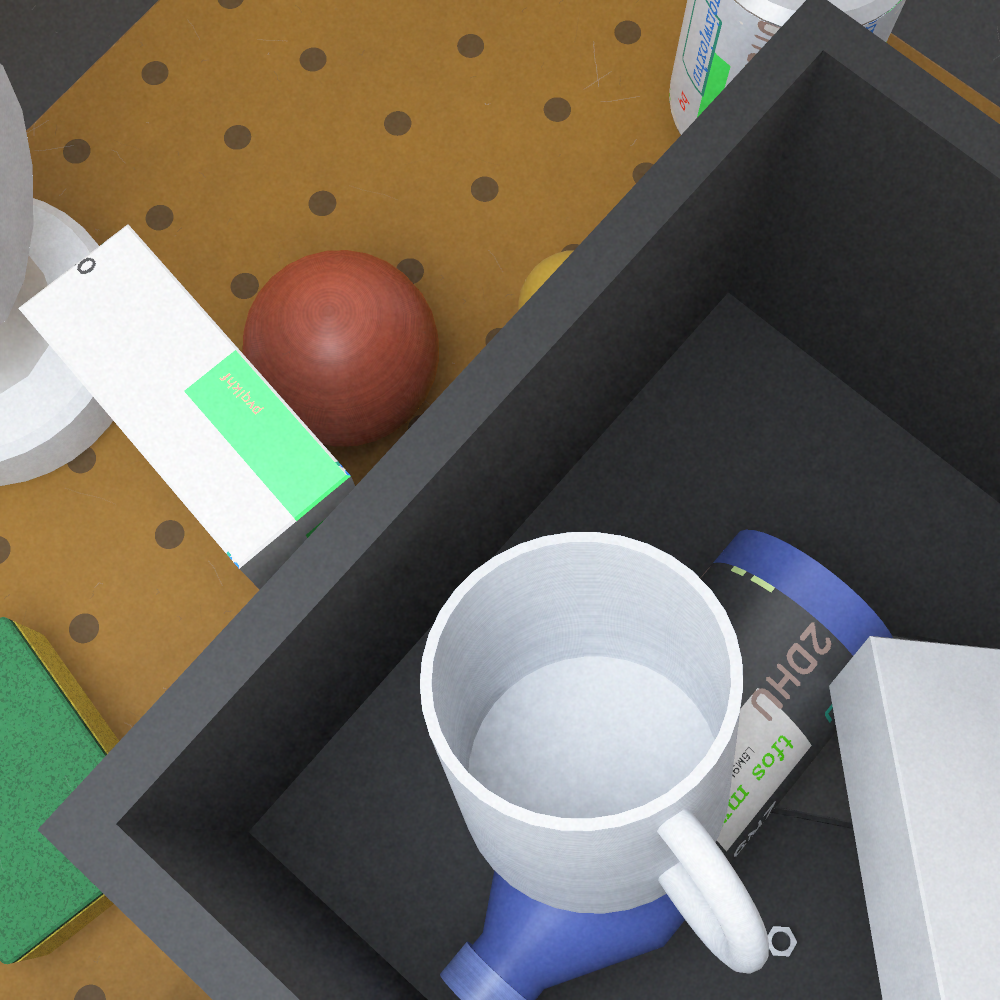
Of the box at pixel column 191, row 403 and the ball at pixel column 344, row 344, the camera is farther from the ball.
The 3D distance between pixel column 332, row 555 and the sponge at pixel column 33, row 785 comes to 18.1 centimeters.
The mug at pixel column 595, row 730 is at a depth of 41.4 centimeters.
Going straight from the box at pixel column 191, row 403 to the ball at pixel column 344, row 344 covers 11.1 centimeters.
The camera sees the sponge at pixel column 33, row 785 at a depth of 45.1 centimeters.
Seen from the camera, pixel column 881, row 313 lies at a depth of 46.1 centimeters.
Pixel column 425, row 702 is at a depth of 34.3 centimeters.
